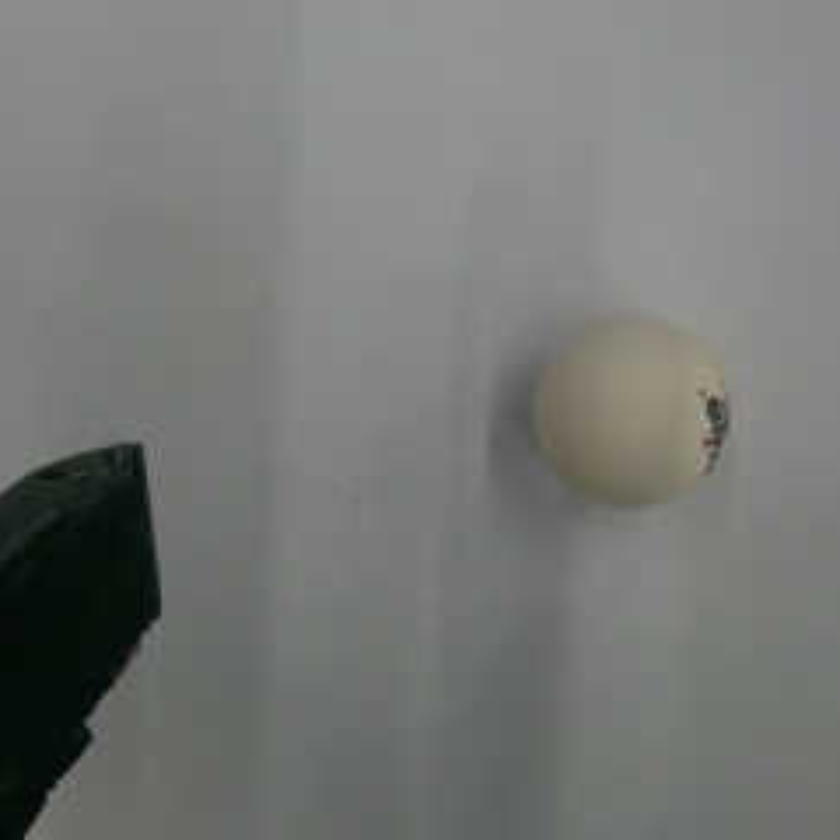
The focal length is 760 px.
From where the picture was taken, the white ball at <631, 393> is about 14.5 cm away.
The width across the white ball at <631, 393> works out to 3.7 cm.
